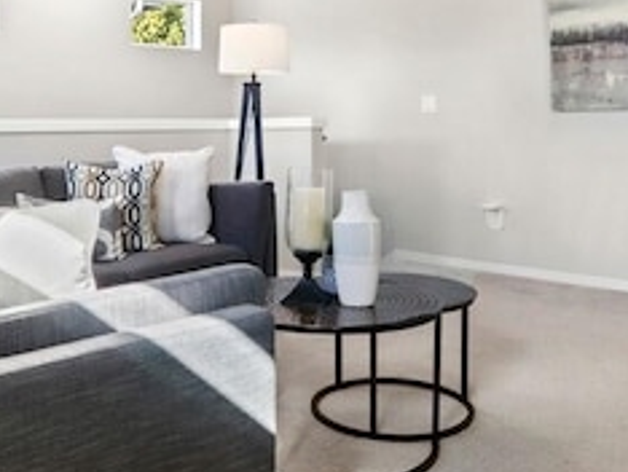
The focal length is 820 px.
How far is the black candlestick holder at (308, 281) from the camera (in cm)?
264.6
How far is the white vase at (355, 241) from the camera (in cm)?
247.1
